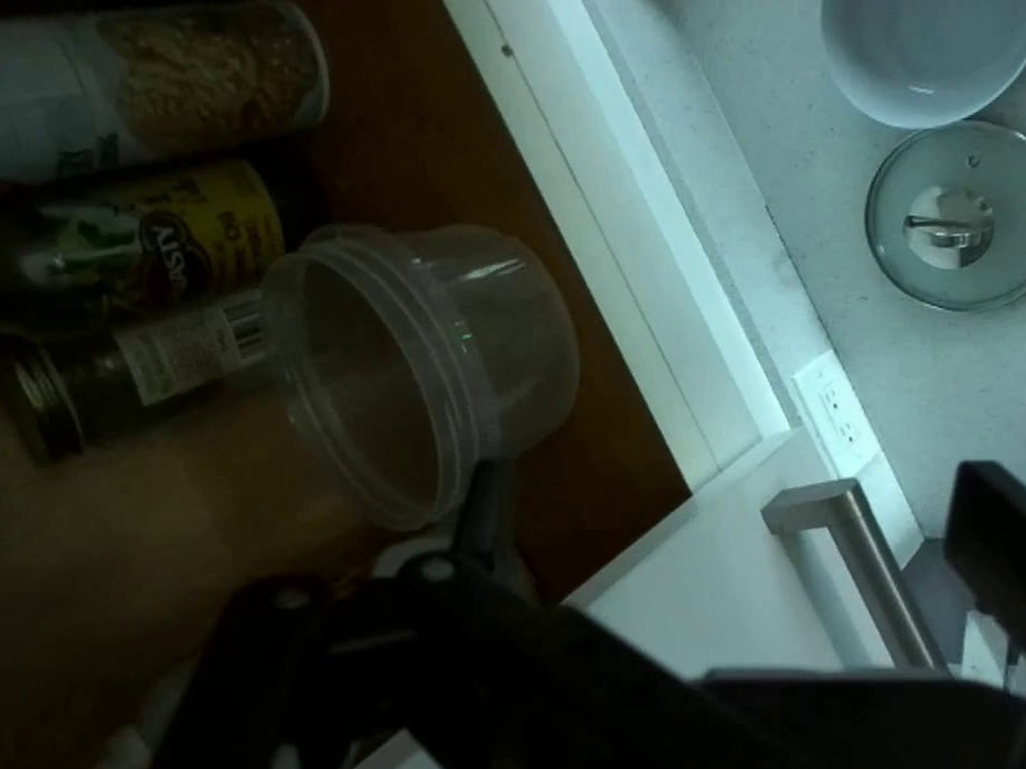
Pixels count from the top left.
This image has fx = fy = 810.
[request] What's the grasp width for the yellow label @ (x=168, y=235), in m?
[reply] 0.054 m, roughly.
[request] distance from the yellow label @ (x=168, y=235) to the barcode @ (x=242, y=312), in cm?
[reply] Around 8.1 cm.
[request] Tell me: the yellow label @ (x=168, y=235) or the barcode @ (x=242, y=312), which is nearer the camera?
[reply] The yellow label sits closer.
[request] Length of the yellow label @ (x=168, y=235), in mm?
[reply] Around 89 mm long.
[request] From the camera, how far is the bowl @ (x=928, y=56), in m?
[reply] I'd estimate 0.679 m.
